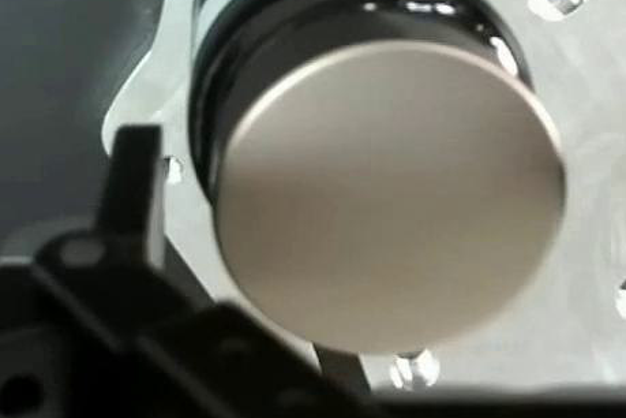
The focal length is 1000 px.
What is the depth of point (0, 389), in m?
0.113
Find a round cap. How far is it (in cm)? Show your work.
Position in the image: (390, 174)
Edges: (214, 196), (563, 196)
Apparent size = 563 - 214 = 349 px
Physical size ≈ 5.2 cm
Depth = focal length * physical size / apparent size = 1000 * 5.2 / 349 = 14.9 cm
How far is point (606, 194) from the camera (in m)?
0.287
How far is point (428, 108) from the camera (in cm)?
14.6
